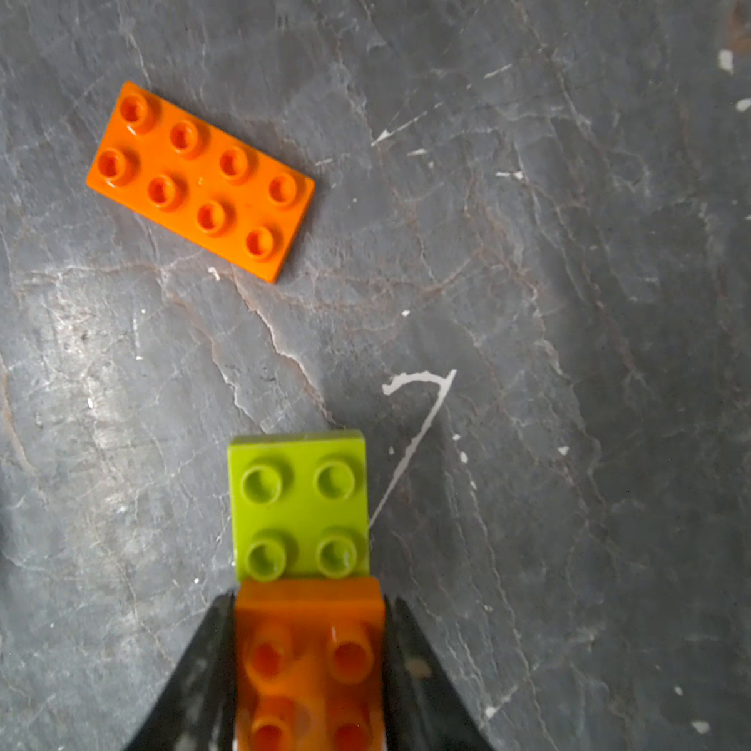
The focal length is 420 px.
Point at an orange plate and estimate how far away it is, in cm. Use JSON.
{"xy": [178, 170], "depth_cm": 12.6}
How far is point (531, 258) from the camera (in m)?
0.137
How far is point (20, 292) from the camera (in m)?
0.138
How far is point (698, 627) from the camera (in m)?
0.148
